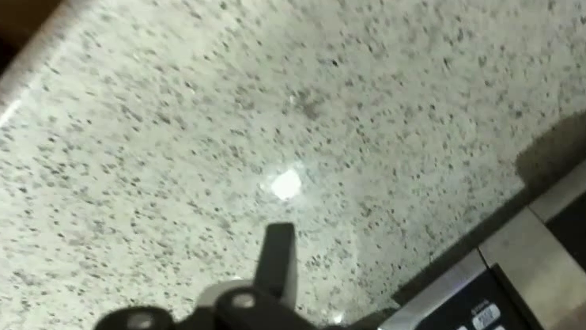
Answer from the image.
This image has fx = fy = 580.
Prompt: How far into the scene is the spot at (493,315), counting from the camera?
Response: ~31.1 cm

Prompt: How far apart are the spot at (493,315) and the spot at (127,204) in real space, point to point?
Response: ~21.3 cm

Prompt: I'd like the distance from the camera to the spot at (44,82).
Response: ~29.1 cm

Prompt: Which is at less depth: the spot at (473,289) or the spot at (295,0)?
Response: The spot at (295,0)

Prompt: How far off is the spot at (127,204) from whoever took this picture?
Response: ~33.1 cm

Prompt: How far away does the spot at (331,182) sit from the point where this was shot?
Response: ~34.5 cm

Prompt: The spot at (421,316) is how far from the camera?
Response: ~34.9 cm

